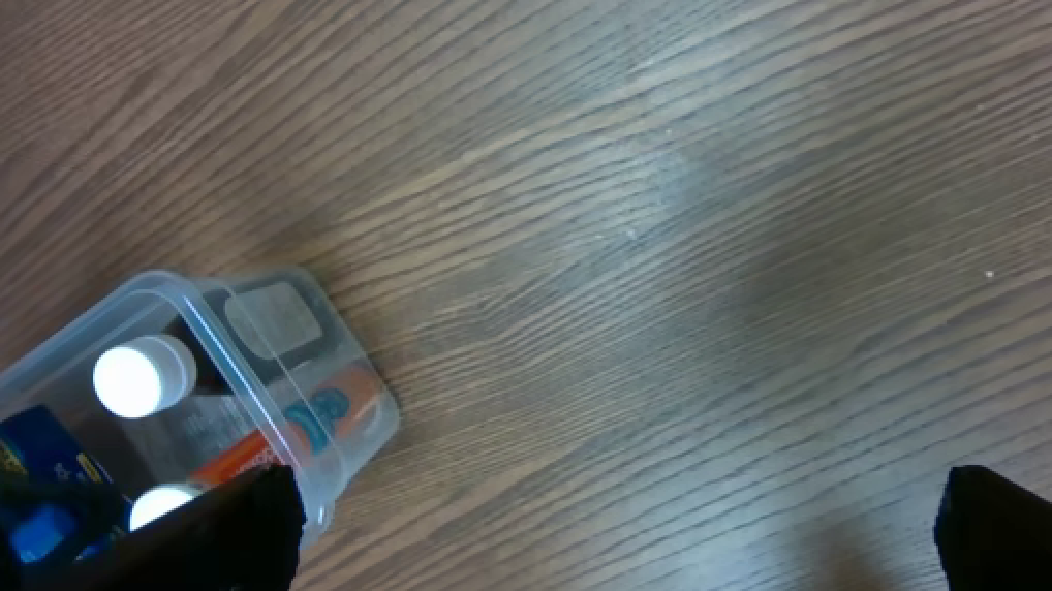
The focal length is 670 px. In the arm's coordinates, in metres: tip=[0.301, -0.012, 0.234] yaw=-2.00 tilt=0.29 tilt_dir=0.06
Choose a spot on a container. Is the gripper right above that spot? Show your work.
Container: pixel (311, 403)
Going straight down, the gripper lands at: (681, 243)
Error right in the picture ≈ -0.164 m
Error up in the picture ≈ -0.069 m
Picture right, in the arm's axes = (cos(yaw), sin(yaw)) = (cos(-2.00), sin(-2.00)) = (-0.416, -0.909)
Picture up, in the arm's axes = (-sin(yaw), cos(yaw)) = (0.909, -0.416)
Move = error right · picture right + error up · picture up = -0.164 · (-0.416, -0.909) + (-0.069) · (0.909, -0.416) = (0.006, 0.178) m
Target = tip + move = (0.301, -0.012) + (0.006, 0.178) = (0.307, 0.166) m
Distance to move = √(0.006² + 0.178²) = 0.178 m
Lined up (within 0.02 m)? 0.178 ≥ 0.02, so no
